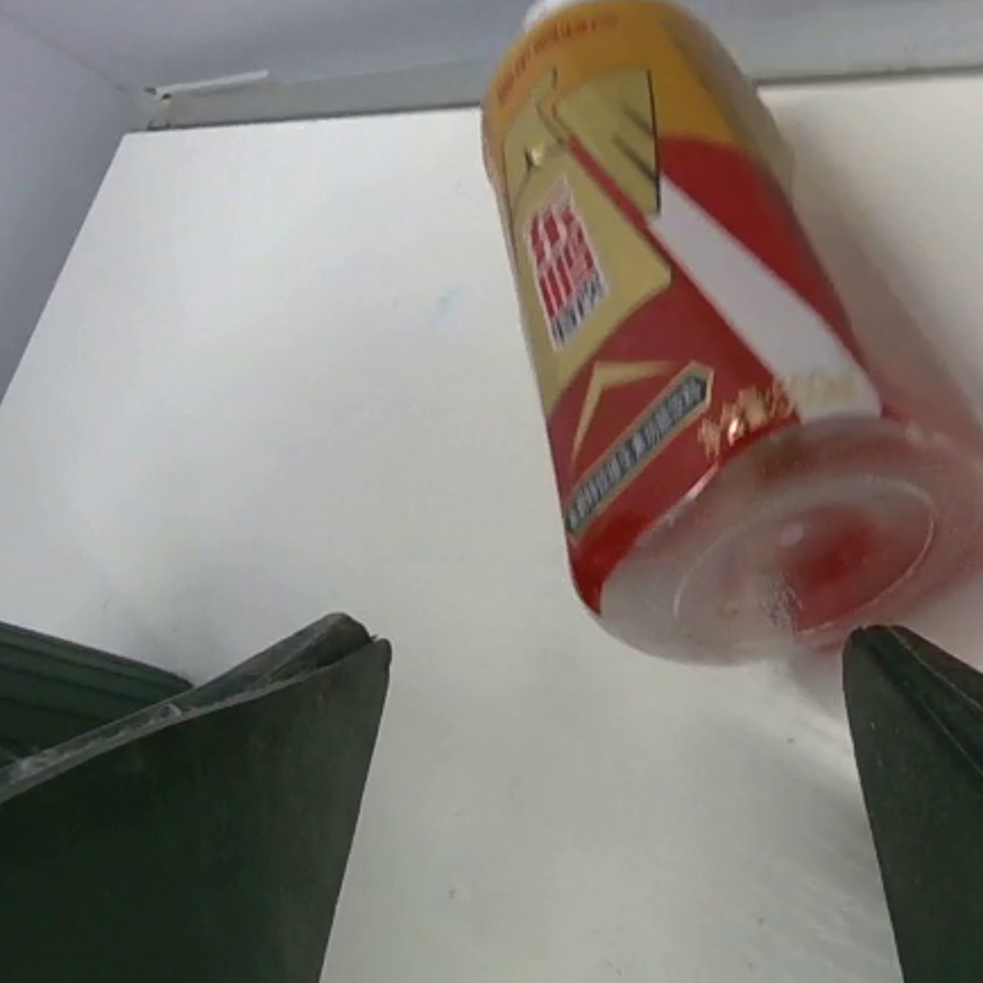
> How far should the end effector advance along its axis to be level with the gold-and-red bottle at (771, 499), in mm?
Approx. 19 millimetres.
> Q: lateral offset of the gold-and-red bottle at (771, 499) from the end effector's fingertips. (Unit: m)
Should be 0.025 metres to the right.
